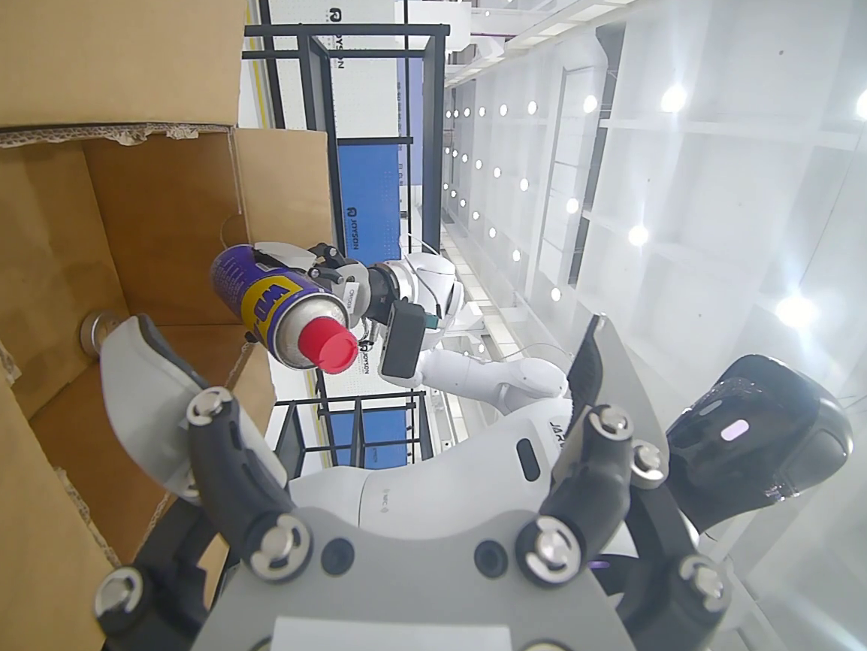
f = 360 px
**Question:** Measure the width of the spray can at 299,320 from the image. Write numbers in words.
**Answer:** Six centimetres

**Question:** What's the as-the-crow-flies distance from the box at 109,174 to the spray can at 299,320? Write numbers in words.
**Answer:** Twenty-nine centimetres

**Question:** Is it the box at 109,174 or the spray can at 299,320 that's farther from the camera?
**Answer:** The box

